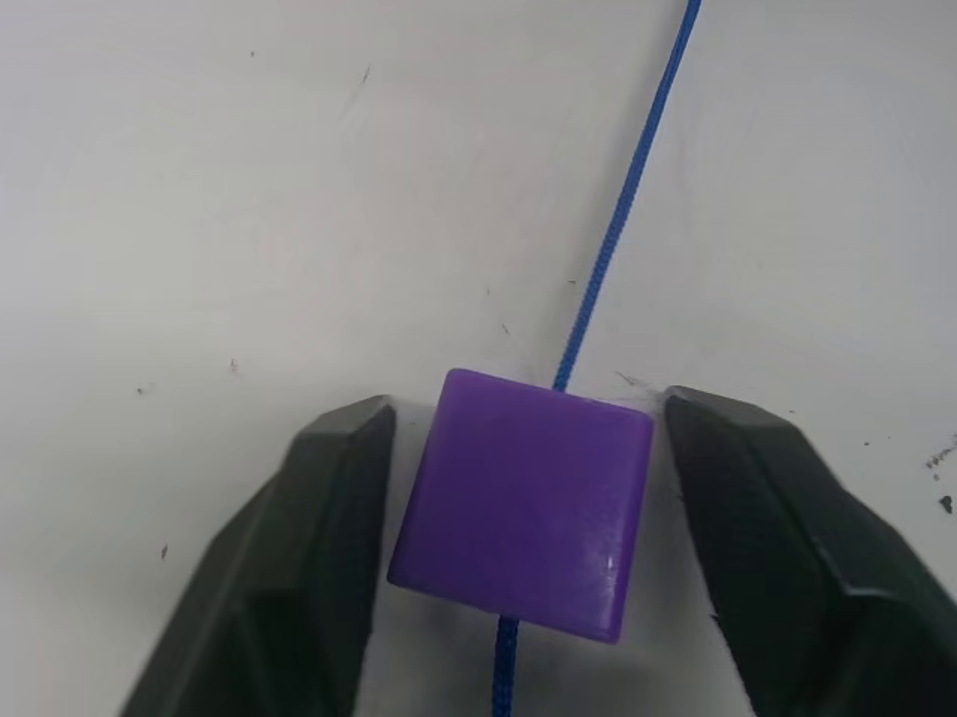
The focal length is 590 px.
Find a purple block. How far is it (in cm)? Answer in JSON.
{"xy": [519, 526], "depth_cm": 7.9}
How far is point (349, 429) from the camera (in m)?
0.080
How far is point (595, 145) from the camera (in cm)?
12.3
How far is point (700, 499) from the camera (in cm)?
8.5
